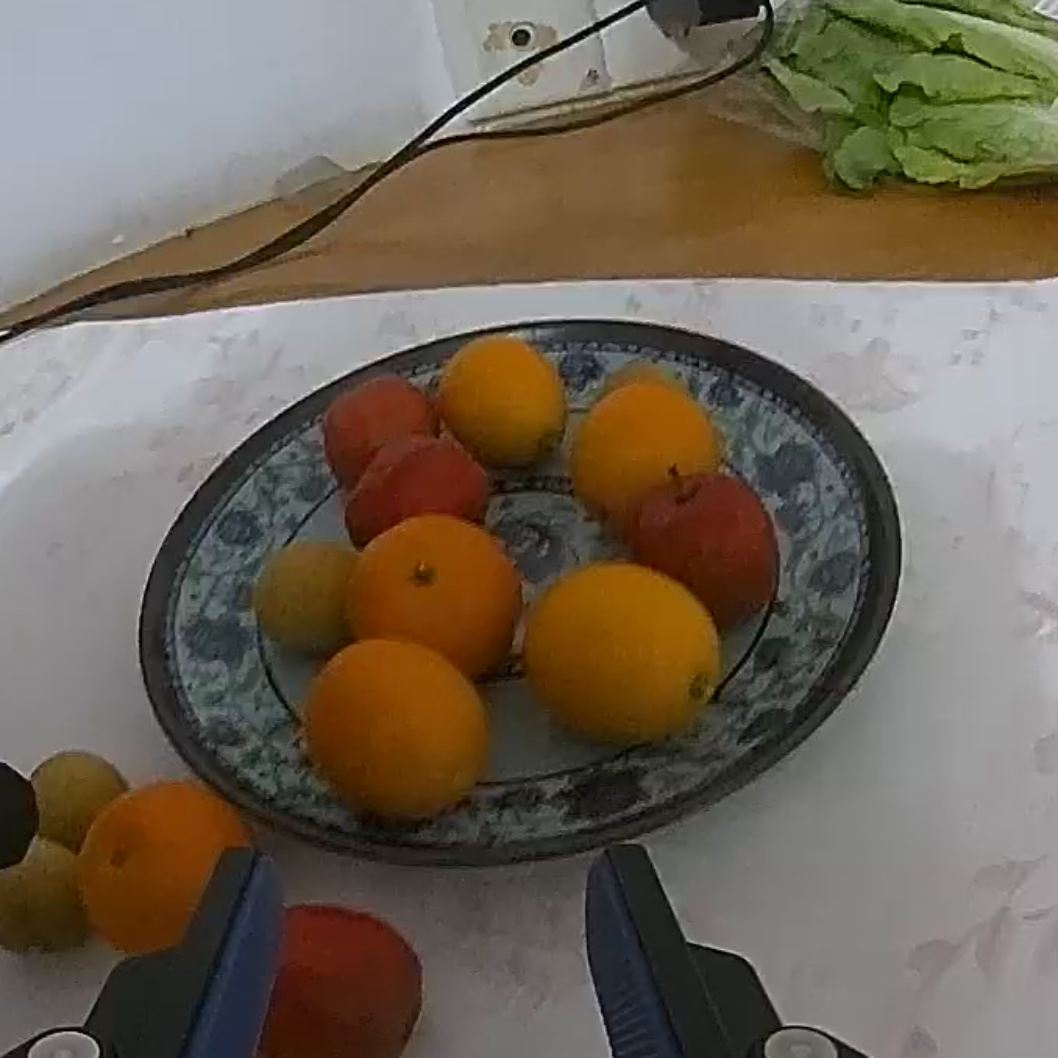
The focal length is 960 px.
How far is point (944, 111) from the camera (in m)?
0.331
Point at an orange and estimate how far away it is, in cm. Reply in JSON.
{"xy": [155, 841], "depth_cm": 16.1}
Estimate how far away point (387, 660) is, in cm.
17.2
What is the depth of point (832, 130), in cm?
36.4
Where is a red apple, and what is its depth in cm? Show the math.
Position in the image: (701, 531)
Endpoints: (653, 491), (774, 587)
Apparent span = √((774 - 653)² + (587 - 491)²) = 154 px
True span ≈ 3.1 cm
Distance = focal length × true span / apparent span = 960 × 3.1 / 154 = 19.3 cm
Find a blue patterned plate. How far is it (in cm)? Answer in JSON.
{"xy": [223, 693], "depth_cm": 21.2}
